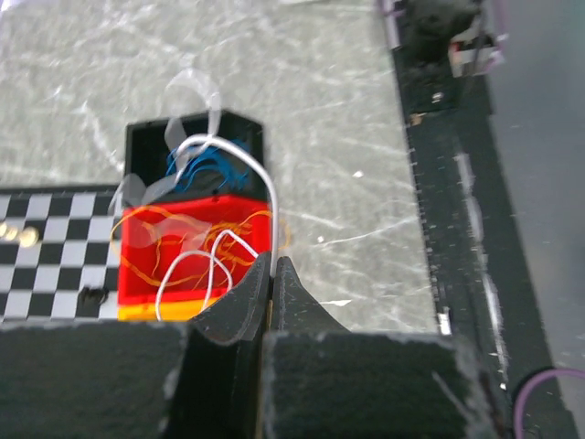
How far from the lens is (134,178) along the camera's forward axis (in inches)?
18.47

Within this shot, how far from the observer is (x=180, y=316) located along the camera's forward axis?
1.346 ft

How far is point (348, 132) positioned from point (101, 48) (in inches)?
18.39

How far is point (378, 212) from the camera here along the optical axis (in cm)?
48.6

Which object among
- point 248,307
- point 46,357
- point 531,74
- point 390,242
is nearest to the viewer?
point 46,357

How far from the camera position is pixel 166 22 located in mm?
623

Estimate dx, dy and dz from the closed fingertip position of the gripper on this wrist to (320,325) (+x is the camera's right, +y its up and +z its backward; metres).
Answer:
(0.012, -0.005, 0.070)

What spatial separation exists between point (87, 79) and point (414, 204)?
580mm

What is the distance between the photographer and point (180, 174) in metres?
0.520

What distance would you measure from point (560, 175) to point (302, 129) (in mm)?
353

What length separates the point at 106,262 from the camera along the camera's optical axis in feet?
1.624

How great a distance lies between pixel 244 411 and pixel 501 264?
0.467 meters

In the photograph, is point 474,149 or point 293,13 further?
point 293,13

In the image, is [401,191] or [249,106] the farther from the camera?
[249,106]

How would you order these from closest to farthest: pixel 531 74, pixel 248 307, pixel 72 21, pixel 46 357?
pixel 46 357 < pixel 248 307 < pixel 531 74 < pixel 72 21

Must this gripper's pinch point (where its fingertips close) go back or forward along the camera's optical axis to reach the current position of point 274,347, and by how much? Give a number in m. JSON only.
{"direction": "back", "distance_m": 0.116}

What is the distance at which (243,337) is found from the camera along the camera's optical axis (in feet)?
0.231

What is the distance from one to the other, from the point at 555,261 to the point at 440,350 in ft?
1.687

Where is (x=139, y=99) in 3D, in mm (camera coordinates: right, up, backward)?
(-251, 202, -587)

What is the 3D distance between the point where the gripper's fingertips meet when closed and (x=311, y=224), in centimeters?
34.6

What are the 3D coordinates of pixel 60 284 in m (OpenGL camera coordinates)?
(-0.322, -0.088, -0.494)

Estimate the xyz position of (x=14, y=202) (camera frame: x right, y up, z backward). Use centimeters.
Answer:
(-42.4, 2.9, -54.1)

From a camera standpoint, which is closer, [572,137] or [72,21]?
[572,137]

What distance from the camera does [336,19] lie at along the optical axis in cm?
57.7

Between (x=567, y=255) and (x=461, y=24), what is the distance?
31.0 cm

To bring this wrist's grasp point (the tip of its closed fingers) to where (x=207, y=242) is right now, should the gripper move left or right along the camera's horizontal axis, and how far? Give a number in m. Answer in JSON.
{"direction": "left", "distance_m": 0.107}

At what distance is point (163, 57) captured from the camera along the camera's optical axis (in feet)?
1.980
